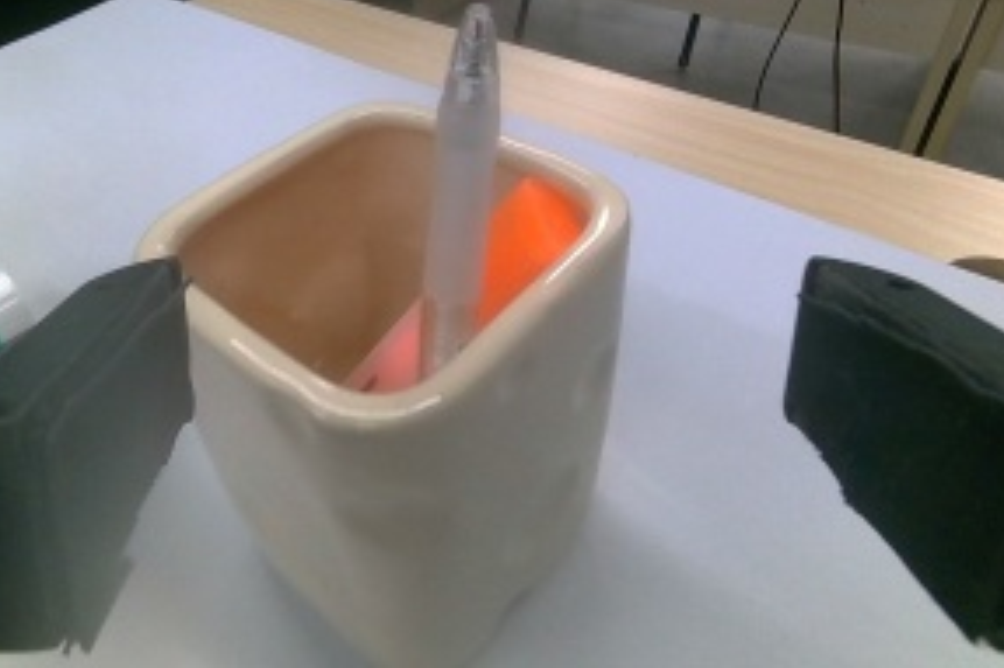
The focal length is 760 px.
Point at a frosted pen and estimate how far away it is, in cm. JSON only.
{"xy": [467, 134], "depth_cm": 13.1}
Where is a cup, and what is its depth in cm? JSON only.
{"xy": [411, 494], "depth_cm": 12.7}
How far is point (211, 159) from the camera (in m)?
0.371
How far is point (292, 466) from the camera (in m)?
0.139
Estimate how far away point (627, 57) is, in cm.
180.2
